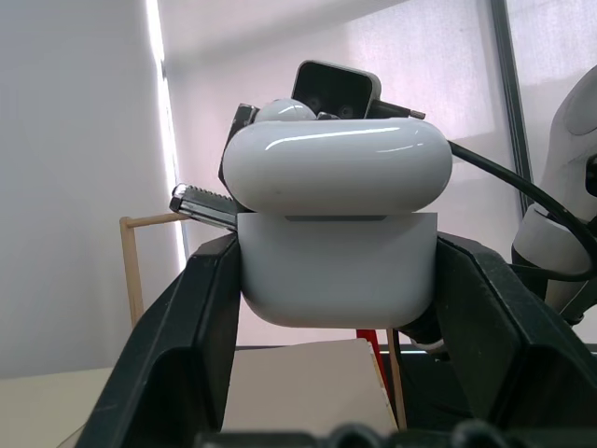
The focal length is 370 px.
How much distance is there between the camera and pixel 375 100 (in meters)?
0.181

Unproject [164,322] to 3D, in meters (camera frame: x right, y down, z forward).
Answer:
(-0.023, 0.017, 0.063)

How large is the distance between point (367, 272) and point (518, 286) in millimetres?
32

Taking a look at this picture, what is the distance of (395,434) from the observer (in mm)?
47

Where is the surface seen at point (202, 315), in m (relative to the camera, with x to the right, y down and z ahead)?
(-0.017, 0.016, 0.063)

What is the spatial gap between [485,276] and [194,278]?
56 mm

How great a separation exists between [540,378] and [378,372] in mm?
476

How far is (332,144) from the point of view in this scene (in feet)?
0.251

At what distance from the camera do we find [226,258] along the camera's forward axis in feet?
0.271

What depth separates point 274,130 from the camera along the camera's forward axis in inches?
3.13

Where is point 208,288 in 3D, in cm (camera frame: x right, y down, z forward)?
(-1.7, 1.2, 6.9)

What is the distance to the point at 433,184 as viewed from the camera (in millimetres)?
78

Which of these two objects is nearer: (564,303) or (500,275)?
(500,275)

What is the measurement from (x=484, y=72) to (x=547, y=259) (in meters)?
1.052

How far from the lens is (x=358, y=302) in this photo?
9.0cm

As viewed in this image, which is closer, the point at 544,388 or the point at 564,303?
the point at 544,388

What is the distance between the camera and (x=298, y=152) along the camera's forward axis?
0.250 ft

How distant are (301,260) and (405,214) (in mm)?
27

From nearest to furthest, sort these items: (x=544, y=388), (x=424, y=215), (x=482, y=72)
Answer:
(x=544, y=388) < (x=424, y=215) < (x=482, y=72)

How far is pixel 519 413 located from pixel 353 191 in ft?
0.167

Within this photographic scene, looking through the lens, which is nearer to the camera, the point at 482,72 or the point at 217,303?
the point at 217,303

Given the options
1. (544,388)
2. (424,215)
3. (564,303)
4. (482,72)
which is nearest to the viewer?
(544,388)

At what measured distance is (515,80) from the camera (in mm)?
1085
